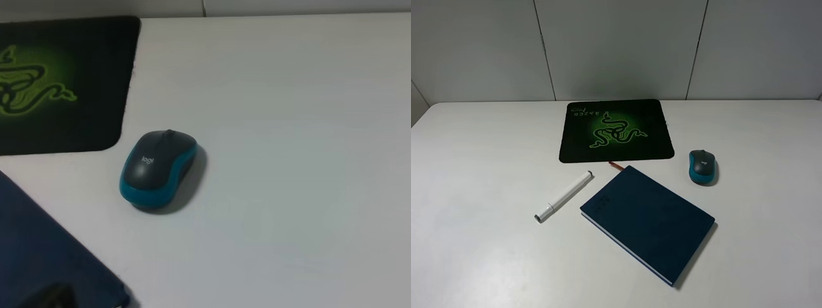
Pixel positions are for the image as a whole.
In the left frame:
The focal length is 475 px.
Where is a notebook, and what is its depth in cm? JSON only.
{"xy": [38, 246], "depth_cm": 42.0}
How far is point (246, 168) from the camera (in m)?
0.468
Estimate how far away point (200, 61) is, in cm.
56.5
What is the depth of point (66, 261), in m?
0.409
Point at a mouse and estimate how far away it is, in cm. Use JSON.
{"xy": [159, 168], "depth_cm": 43.1}
